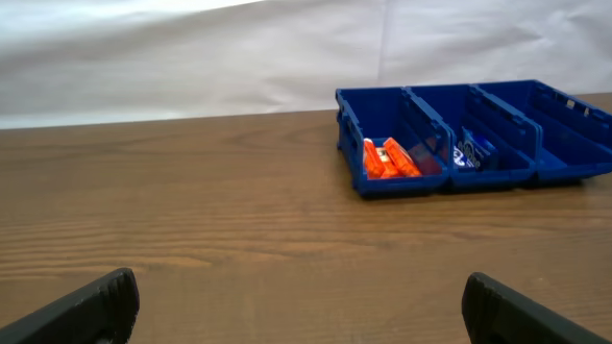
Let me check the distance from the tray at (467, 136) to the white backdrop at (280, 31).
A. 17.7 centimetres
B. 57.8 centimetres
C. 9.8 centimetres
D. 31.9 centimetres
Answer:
D
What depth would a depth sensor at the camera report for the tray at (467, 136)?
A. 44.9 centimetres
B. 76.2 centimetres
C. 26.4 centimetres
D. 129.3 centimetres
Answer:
A
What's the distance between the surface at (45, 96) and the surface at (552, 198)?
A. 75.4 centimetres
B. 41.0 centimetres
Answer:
A
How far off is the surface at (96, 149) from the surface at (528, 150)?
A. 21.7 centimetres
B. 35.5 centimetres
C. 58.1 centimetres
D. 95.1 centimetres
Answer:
C
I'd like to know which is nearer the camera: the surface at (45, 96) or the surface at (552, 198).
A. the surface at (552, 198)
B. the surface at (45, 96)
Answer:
A
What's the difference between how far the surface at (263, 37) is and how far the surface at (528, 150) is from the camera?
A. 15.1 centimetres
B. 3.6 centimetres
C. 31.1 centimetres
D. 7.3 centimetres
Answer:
A
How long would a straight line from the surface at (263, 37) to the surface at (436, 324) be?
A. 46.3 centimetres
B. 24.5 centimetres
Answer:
A
